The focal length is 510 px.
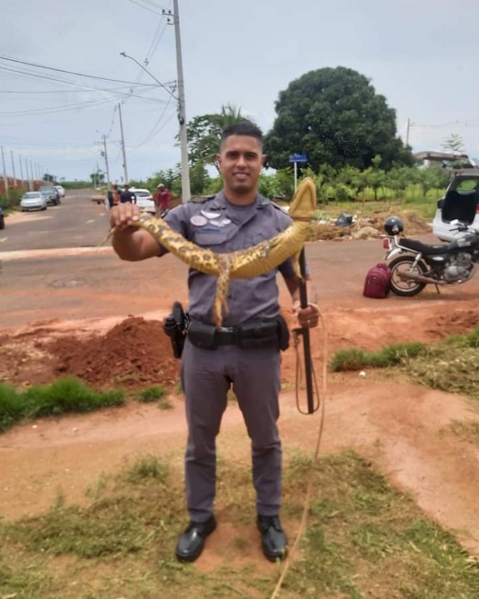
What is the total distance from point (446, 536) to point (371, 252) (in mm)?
10280

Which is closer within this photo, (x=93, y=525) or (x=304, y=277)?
(x=304, y=277)

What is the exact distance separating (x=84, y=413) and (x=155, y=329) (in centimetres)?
155

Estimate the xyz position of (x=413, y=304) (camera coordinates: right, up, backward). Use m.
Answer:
(2.56, -0.08, -7.55)

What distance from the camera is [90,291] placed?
893 centimetres

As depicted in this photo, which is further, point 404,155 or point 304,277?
point 404,155

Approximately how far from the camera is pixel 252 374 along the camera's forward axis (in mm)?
2322

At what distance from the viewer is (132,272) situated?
1038 cm

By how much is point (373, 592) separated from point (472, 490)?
1.07 metres

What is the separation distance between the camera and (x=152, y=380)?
505 cm

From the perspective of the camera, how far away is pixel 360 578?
242 cm

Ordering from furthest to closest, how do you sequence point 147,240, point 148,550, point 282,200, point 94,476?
point 282,200 > point 94,476 > point 148,550 > point 147,240

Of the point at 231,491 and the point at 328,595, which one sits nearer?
the point at 328,595

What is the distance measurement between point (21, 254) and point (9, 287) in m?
4.86

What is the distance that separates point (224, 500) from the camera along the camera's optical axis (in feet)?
9.87

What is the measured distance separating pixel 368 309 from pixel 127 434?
169 inches

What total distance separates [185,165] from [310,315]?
16397 millimetres

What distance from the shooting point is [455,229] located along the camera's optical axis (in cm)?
883

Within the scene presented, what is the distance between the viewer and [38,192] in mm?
38281

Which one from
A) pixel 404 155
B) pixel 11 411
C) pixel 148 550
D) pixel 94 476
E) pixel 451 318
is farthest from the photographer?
pixel 404 155

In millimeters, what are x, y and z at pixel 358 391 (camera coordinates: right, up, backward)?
(1038, -802, -4457)

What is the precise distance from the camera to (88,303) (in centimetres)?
809

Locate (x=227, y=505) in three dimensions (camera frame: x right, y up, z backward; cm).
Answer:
(-7, -119, -296)
